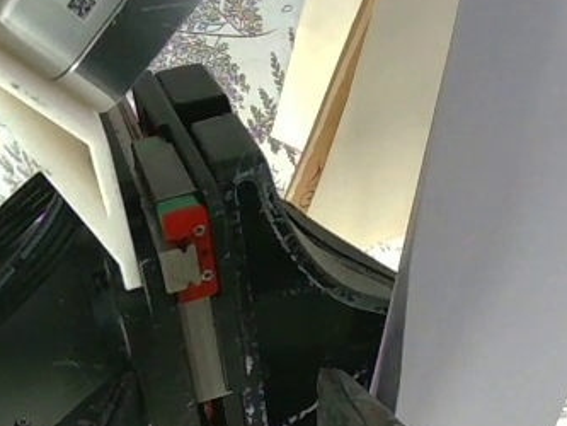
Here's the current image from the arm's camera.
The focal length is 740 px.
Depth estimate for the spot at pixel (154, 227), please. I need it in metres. 0.128 m
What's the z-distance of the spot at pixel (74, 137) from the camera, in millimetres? 112 mm
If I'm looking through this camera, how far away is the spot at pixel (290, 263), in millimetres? 154 mm
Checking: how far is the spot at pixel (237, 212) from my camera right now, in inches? 5.5 in
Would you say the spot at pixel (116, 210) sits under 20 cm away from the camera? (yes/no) yes
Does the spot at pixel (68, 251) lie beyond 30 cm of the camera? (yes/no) no
